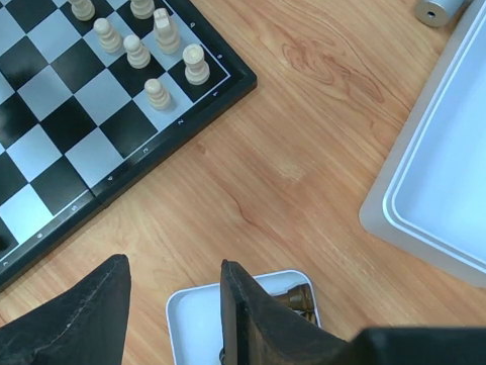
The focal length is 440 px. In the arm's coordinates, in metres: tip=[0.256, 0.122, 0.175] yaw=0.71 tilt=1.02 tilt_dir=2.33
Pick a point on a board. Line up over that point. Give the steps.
Board: at (20, 130)
Spot straight below the gripper: (202, 272)
Gap right in the image: about -0.133 m
Gap up in the image: about 0.104 m
Image right, in the arm's axes = (cos(yaw), sin(yaw)) = (cos(0.71), sin(0.71)) = (0.758, 0.652)
Image up, in the arm's axes = (-sin(yaw), cos(yaw)) = (-0.652, 0.758)
Move = gap right * image right + gap up * image up = -0.133 * (0.758, 0.652) + 0.104 * (-0.652, 0.758) = (-0.169, -0.008) m
Goal = tip + move = (0.256, 0.122) + (-0.169, -0.008) = (0.087, 0.114) m
Distance to move = sqrt((-0.169)^2 + (-0.008)^2) = 0.169 m
Already lined up (within 0.02 m)? 0.169 >= 0.02, so no
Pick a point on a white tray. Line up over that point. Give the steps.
White tray: at (193, 313)
Spot straight below the gripper: (202, 272)
Gap right in the image: about -0.008 m
Gap up in the image: about -0.029 m
Image right, in the arm's axes = (cos(yaw), sin(yaw)) = (cos(0.71), sin(0.71)) = (0.758, 0.652)
Image up, in the arm's axes = (-sin(yaw), cos(yaw)) = (-0.652, 0.758)
Move = gap right * image right + gap up * image up = -0.008 * (0.758, 0.652) + (-0.029) * (-0.652, 0.758) = (0.013, -0.027) m
Goal = tip + move = (0.256, 0.122) + (0.013, -0.027) = (0.269, 0.095) m
Distance to move = sqrt(0.013^2 + (-0.027)^2) = 0.030 m
Already lined up (within 0.02 m)? 0.030 >= 0.02, so no
